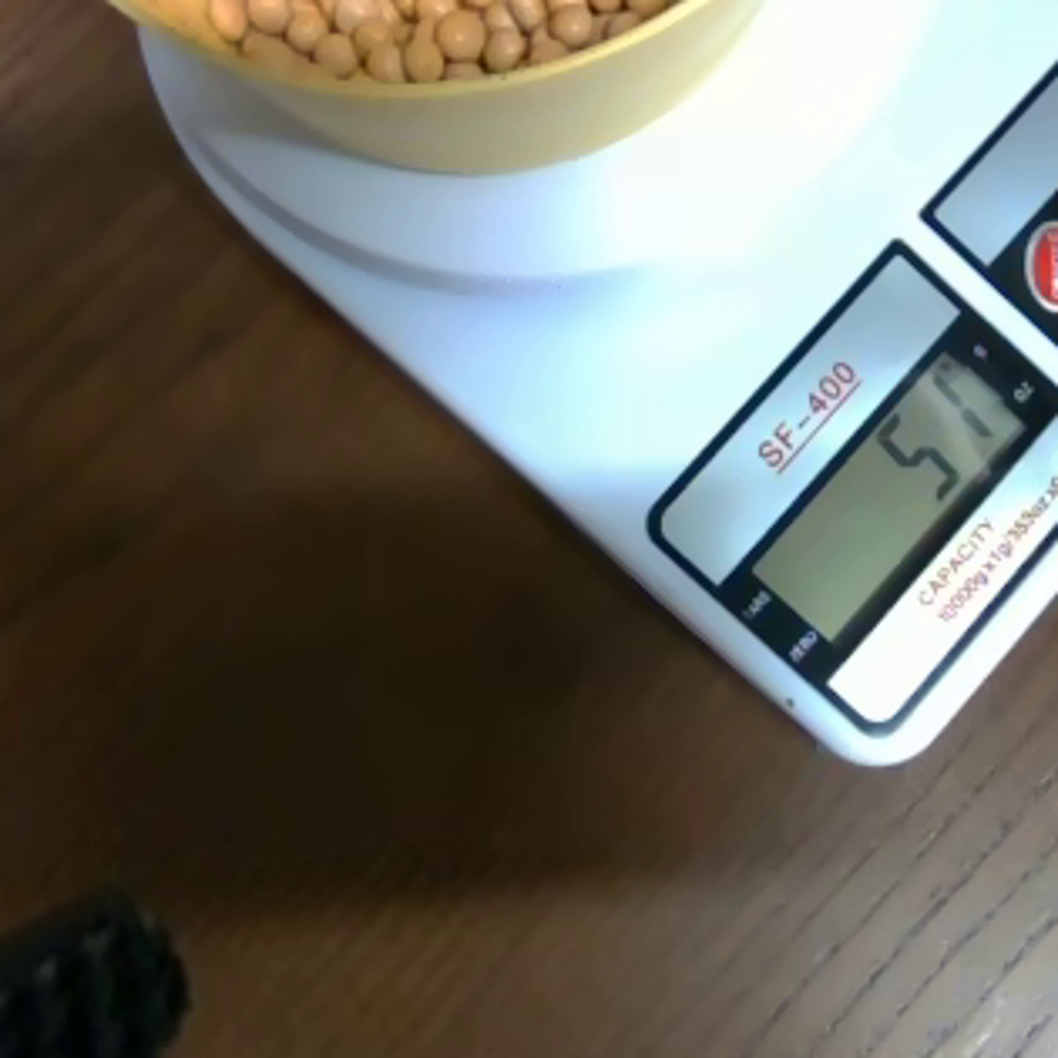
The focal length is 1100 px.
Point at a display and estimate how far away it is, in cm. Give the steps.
Position in the image: (911, 471)
Endpoints: (793, 605), (990, 385)
Apparent span = √((990 - 793)² + (605 - 385)²) = 295 px
Physical span ≈ 5.1 cm
Distance from the camera = focal length · physical span / apparent span = 1100 · 5.1 / 295 = 19.0 cm
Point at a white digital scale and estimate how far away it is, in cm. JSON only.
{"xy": [844, 330], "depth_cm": 18.3}
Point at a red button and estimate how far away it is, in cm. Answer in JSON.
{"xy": [1056, 246], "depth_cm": 18.8}
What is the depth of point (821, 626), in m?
0.176
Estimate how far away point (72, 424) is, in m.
0.194
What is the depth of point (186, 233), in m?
0.200
